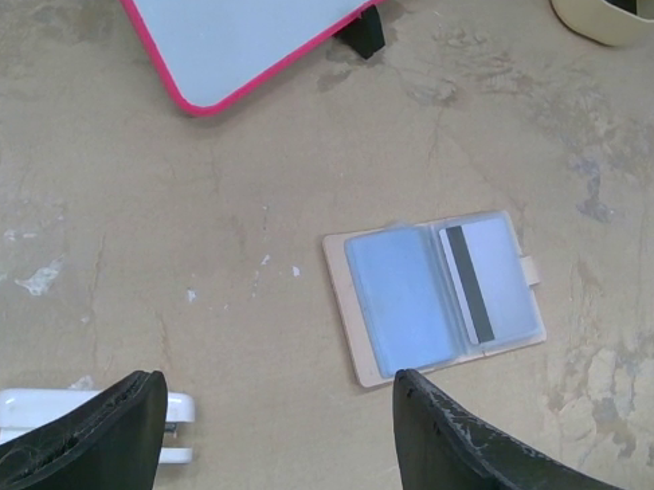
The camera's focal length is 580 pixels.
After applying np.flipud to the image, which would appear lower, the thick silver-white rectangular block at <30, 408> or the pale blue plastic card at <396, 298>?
the pale blue plastic card
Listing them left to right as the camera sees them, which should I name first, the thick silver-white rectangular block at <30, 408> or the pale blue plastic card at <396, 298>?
the thick silver-white rectangular block
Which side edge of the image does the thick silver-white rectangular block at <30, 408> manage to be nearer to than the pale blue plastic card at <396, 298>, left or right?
left
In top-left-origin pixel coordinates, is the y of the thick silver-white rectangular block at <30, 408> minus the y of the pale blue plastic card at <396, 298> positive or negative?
positive
